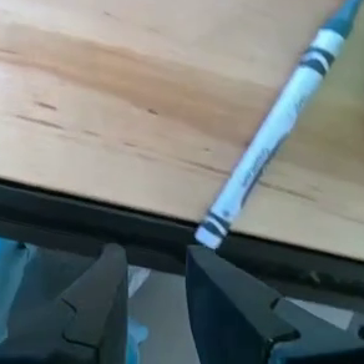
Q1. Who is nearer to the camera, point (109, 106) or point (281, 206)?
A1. Point (109, 106) is the nearer one.

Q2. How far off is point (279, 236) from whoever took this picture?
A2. Roughly 15.6 centimetres.

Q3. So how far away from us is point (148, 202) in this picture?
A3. It's 14.4 centimetres away.

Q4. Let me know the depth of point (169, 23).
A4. About 12.8 centimetres.

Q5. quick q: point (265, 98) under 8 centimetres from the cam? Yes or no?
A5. no

